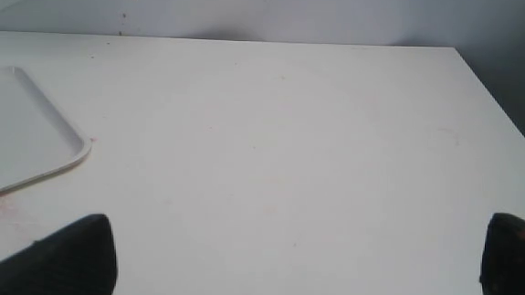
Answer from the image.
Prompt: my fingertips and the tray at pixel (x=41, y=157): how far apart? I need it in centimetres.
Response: 39.4 centimetres.

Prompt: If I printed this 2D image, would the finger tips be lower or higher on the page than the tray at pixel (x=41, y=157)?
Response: Lower.

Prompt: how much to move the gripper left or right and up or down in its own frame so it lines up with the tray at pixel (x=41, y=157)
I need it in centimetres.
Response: Left 23.6 centimetres, down 9.0 centimetres.

